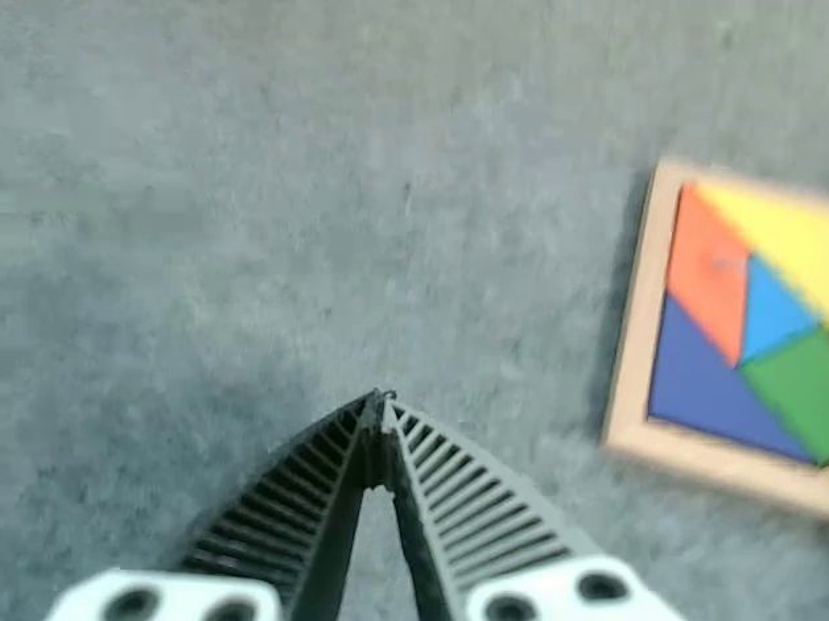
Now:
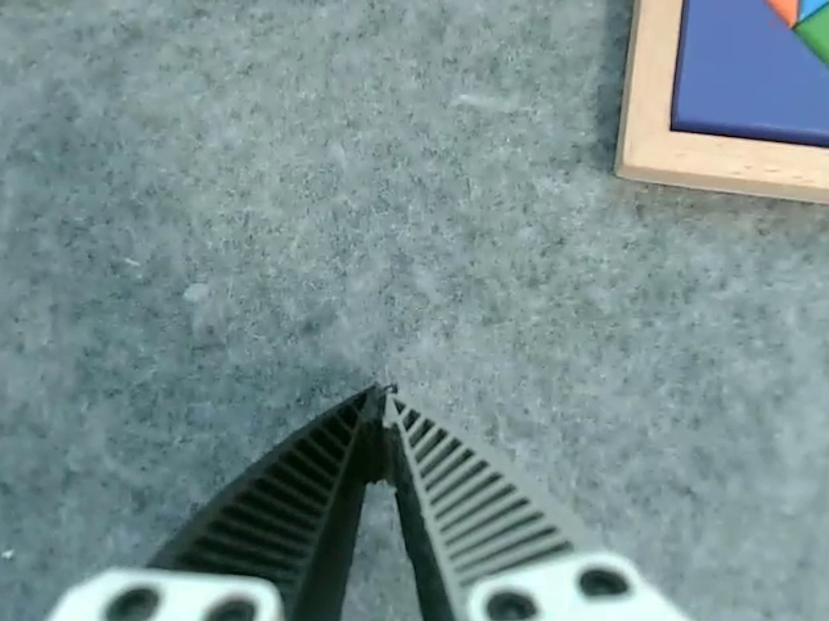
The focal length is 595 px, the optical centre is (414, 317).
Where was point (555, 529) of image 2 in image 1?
on the gripper
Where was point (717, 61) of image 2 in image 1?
[680, 376]
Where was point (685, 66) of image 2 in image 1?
[656, 376]
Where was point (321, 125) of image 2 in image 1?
[379, 366]
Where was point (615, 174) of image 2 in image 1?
[601, 446]
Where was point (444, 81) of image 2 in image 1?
[477, 351]
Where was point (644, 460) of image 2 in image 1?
out of view
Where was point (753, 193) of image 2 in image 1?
[706, 480]
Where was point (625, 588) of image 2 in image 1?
on the gripper
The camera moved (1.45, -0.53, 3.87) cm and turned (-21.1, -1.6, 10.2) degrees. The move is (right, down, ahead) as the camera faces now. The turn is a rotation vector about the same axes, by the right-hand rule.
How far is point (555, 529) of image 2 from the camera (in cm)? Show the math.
Same point in image 1: it moves with the camera, so can't triangulate
Depth by eye ≈ 8.5 cm
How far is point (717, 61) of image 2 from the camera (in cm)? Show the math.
Same point in image 1: (680, 376)
Lens distortion: small
With the camera's turn undone = (680, 376) rotated by (21.1, 1.6, -10.2) degrees = (700, 99)
Shift in y = 99 - 61 = 38 px
Pixels from centre = 99 - 317 = -218 px
Depth = (focal length * move down - pixels from centre * move ahead) / shift = (595 * (-0.53) - (-218) * 3.87) / 38 = (-315.35 - (-843.66)) / 38 = 528.31 / 38 = 13.9 cm
